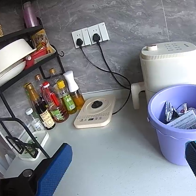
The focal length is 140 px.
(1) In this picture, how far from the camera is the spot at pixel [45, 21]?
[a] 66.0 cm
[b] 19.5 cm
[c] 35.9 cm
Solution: a
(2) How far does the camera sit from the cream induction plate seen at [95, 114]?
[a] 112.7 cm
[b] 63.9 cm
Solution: b
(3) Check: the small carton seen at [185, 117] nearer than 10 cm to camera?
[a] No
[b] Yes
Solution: a
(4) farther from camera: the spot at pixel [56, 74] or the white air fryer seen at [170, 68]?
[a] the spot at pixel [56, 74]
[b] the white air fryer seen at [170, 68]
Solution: a
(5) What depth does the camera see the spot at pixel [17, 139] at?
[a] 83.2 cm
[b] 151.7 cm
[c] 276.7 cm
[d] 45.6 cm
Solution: d
